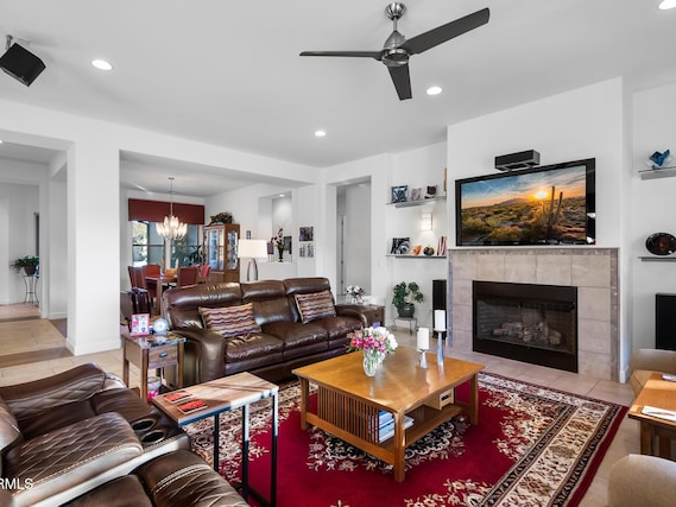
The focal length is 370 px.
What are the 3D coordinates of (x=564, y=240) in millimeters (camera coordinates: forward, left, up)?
(3919, -2340, 135)

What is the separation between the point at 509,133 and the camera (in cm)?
434

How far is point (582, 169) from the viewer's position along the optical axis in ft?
12.5

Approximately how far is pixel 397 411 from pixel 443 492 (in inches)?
18.1

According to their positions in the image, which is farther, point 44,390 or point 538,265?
point 538,265

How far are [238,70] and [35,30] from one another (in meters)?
1.50

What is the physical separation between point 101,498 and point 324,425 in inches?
59.4

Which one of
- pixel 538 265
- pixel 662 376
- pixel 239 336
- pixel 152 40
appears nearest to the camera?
pixel 662 376

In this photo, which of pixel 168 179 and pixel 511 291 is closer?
pixel 511 291

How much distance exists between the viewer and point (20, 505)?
1.05 m

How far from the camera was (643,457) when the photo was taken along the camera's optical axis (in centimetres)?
141

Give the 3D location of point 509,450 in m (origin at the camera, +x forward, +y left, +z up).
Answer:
(2.38, -1.07, -1.24)

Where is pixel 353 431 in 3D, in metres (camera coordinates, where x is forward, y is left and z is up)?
(2.31, -0.09, -1.10)

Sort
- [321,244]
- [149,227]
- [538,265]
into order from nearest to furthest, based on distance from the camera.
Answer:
[538,265] → [321,244] → [149,227]

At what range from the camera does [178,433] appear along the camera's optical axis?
1.55 meters

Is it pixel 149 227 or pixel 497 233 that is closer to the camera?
pixel 497 233

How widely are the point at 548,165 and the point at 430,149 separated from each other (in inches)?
80.6

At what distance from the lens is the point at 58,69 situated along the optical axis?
10.8 ft

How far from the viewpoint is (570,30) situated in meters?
2.82

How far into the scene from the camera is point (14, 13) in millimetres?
2535

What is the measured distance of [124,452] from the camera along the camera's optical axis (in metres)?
1.26

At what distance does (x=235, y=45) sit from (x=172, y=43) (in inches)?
19.4

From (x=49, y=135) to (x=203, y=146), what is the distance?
6.27ft
